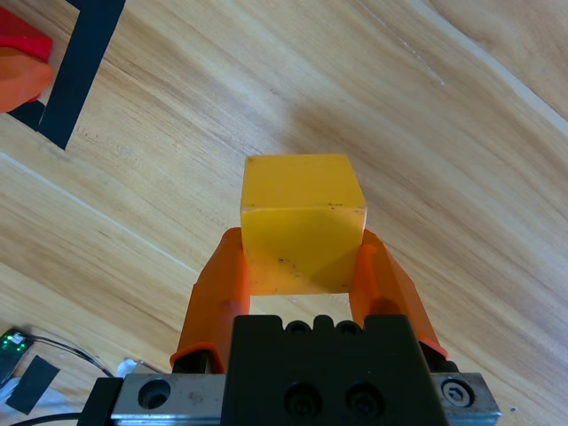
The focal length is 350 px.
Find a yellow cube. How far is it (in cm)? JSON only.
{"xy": [303, 201], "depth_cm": 11.8}
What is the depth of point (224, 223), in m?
0.239
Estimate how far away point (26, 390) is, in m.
0.335
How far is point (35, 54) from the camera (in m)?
0.191
